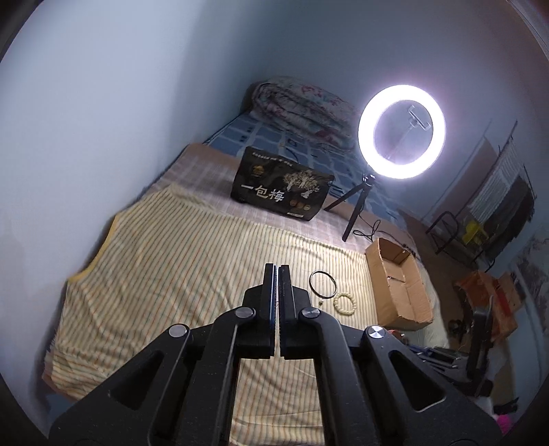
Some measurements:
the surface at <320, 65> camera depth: 1263mm
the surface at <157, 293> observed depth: 288mm
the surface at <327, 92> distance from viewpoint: 1119mm
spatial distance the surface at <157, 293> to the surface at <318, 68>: 1669mm
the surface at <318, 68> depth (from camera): 1279mm
